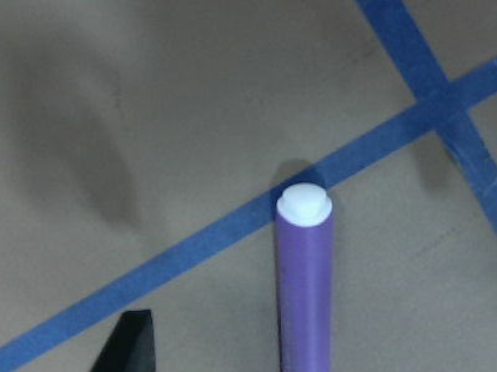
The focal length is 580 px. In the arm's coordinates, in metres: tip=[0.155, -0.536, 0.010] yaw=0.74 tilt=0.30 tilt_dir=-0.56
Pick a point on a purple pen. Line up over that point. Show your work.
Purple pen: at (305, 221)
Spot straight below the gripper: (322, 298)
Gap right in the picture ≈ -0.004 m
Gap up in the picture ≈ 0.028 m
Picture right, in the arm's axes = (cos(yaw), sin(yaw)) = (cos(0.74), sin(0.74)) = (0.738, 0.674)
Picture up, in the arm's axes = (-sin(yaw), cos(yaw)) = (-0.674, 0.738)
Move = gap right × picture right + gap up × picture up = -0.004 × (0.738, 0.674) + 0.028 × (-0.674, 0.738) = (-0.022, 0.018) m
Goal = tip + move = (0.155, -0.536) + (-0.022, 0.018) = (0.133, -0.518) m
Length of the move = √((-0.022)² + 0.018²) = 0.028 m
Lined up already (within 0.02 m)? 0.028 ≥ 0.02, so no
